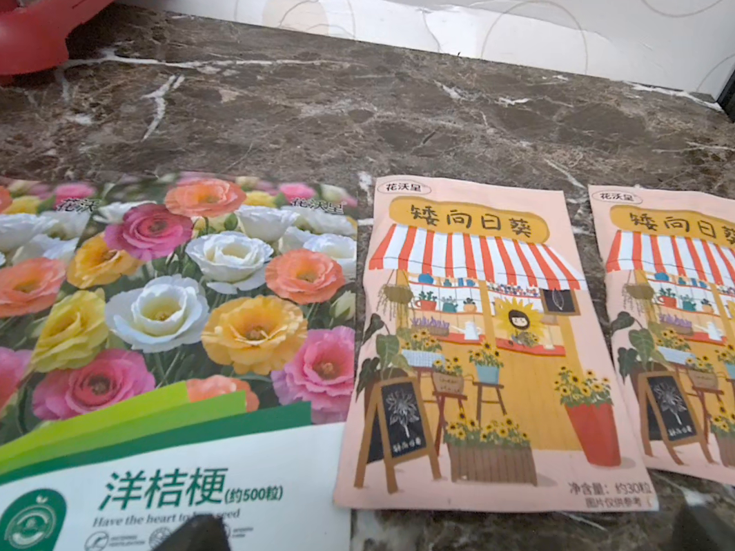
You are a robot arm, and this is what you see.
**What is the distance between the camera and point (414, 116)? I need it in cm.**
32.0

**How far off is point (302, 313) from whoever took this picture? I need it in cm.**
20.9

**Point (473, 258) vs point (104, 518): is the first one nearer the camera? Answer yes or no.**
No.

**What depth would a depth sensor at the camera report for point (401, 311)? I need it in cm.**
20.8

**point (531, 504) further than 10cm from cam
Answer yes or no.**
Yes.

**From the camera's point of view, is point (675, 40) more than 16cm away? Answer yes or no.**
Yes.

